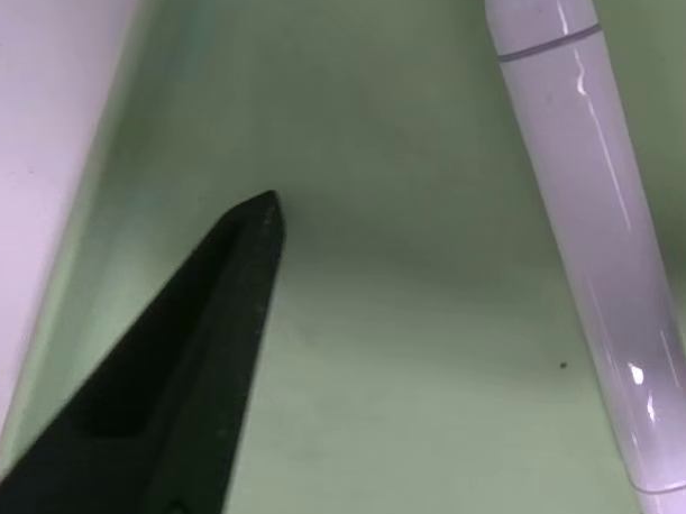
1. Could you estimate how far point (586, 430) is from the camera? Reply in plain English.
Point (586, 430) is at a depth of 13.8 centimetres.
2. Could you estimate how far point (78, 190) is from the camera? Reply in plain English.
Point (78, 190) is at a depth of 14.3 centimetres.
3. Could you estimate how far point (52, 2) is from the camera? Reply in plain English.
Point (52, 2) is at a depth of 13.1 centimetres.
4. Could you estimate how far point (652, 269) is from the camera? Reply in plain English.
Point (652, 269) is at a depth of 11.4 centimetres.
5. Could you estimate how far point (310, 311) is from the camera? Reply in plain English.
Point (310, 311) is at a depth of 13.9 centimetres.
6. Could you estimate how far point (528, 60) is from the camera? Reply in plain English.
Point (528, 60) is at a depth of 10.6 centimetres.
7. How far off is point (200, 386) from whoever took this picture? Reply in plain English.
The distance between the lens and point (200, 386) is 8.8 centimetres.
8. Could you work out the distance between point (310, 311) and point (200, 386)? Reply in plain English.
Point (310, 311) and point (200, 386) sit about 5.2 centimetres from each other.
